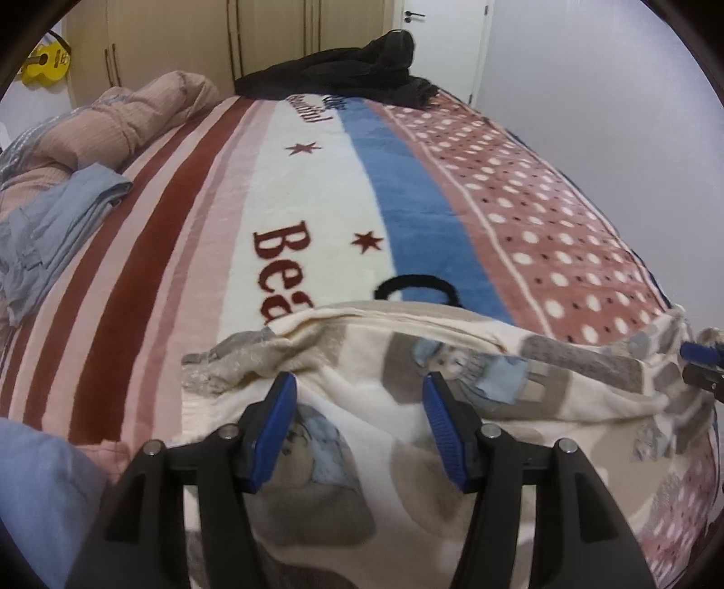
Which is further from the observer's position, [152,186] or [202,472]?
[152,186]

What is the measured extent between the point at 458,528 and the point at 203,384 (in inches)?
6.18

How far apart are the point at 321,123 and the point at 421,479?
1.731 ft

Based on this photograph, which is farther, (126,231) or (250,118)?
(250,118)

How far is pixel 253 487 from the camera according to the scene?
60mm

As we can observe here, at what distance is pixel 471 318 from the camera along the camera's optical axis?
0.495 feet

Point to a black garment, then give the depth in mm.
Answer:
(353, 73), 507 mm

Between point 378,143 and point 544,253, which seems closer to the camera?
point 544,253

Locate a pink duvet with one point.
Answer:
(113, 123)

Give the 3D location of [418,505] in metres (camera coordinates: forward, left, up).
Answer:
(0.104, -0.028, -0.093)

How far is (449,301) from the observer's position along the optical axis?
200 millimetres

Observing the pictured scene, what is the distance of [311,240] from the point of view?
23.6 centimetres

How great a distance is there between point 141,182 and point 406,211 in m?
0.456

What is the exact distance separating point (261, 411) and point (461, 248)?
0.694 feet

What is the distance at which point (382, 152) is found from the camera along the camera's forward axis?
0.347 meters

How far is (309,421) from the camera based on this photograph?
5.09 inches

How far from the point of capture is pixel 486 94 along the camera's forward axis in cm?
174.6

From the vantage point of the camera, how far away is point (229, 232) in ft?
0.807

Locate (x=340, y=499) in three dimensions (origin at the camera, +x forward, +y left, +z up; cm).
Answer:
(11.0, 0.9, -9.3)

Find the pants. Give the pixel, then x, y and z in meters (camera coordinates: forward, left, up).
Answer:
[407, 385], at (0.139, -0.025, -0.042)
